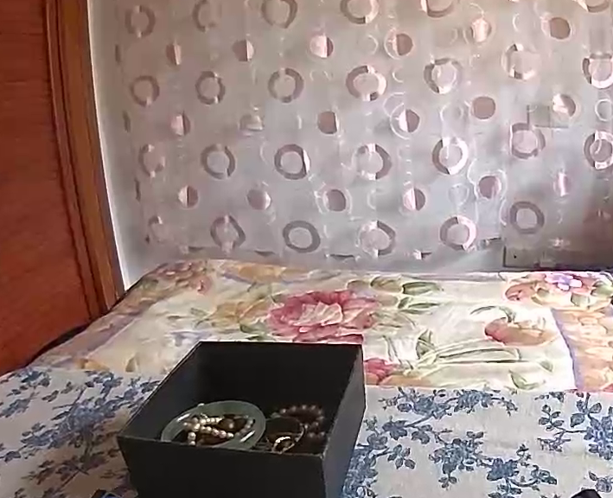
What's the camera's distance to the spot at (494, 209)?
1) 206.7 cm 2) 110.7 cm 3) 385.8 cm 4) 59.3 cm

1) 206.7 cm

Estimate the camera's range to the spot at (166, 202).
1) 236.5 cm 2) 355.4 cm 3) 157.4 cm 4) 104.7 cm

1) 236.5 cm

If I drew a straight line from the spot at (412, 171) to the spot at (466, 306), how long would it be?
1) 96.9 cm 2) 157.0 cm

1) 96.9 cm

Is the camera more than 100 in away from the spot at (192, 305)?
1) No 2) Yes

1) No

